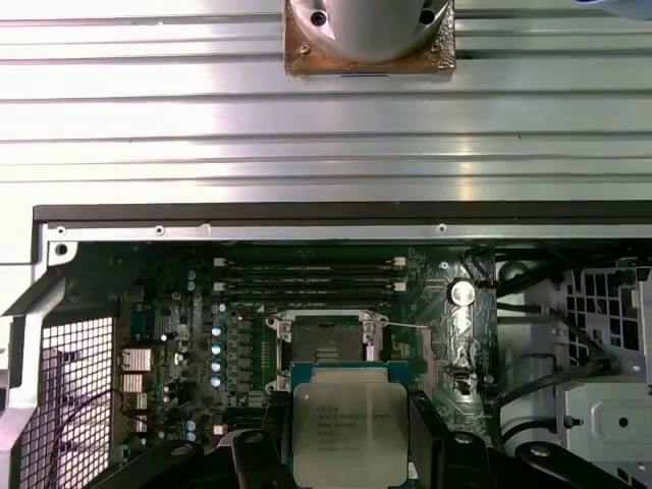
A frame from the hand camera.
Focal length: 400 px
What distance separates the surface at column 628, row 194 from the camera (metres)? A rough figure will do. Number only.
0.36
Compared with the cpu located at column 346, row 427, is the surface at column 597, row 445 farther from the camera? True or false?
True
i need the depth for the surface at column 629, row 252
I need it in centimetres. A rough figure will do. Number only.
29
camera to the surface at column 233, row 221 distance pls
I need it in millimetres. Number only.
196
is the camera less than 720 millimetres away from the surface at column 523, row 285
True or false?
True
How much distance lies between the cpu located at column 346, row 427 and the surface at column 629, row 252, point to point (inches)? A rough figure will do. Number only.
10
